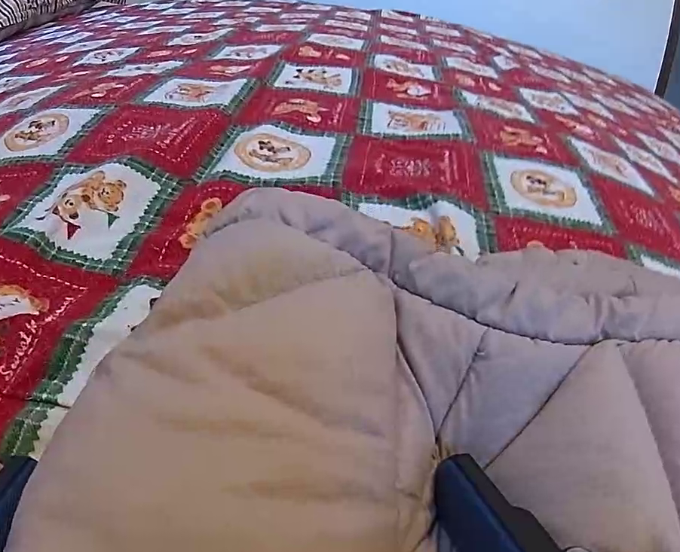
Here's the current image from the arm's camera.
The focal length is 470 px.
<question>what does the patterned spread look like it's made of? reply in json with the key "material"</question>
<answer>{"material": "fabric"}</answer>
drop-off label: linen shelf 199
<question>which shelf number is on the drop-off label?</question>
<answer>the label says shelf 199.</answer>
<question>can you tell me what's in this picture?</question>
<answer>a puffy beige and greyish quilted item sits by dark gripper fingers, in front of a checkered red, white and green spread with teddy bear pictures on it.</answer>
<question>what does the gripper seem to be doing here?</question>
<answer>handling a quilted fabric item</answer>
<question>Depth estimate for the surface at (x=199, y=19), please. Measure in centimeters. Round it.</question>
<answer>72</answer>
<question>How much distance separates the camera from the spot at (x=1, y=5) in centimeters? Round it.</question>
<answer>65</answer>
